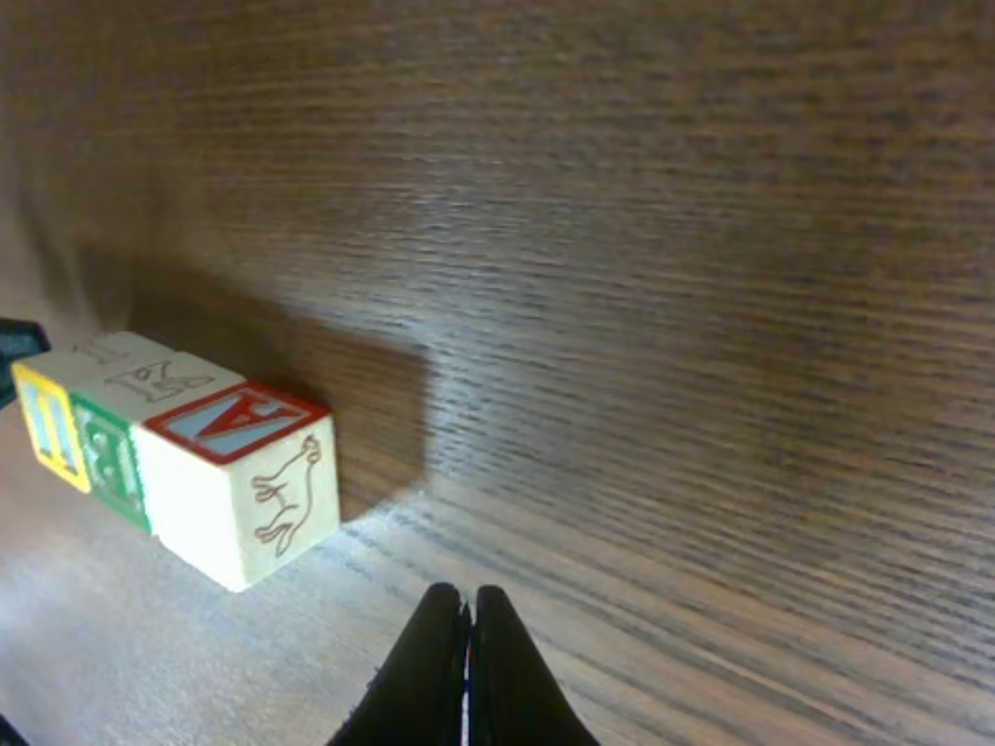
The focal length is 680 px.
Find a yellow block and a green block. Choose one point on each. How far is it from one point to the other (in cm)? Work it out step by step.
Yellow block: pixel (46, 403), depth ~ 16.8 cm
Green block: pixel (106, 444), depth ~ 15.3 cm
Offset across the image ~ 2.5 cm
Depth offset = 16.8 - 15.3 = 1.5 cm
Total distance = sqrt(offset across the image**2 + depth offset**2) = sqrt(2.5**2 + 1.5**2) = 2.9 cm
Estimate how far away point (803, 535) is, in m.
0.094
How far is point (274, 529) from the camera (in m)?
0.142
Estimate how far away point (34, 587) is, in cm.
34.4
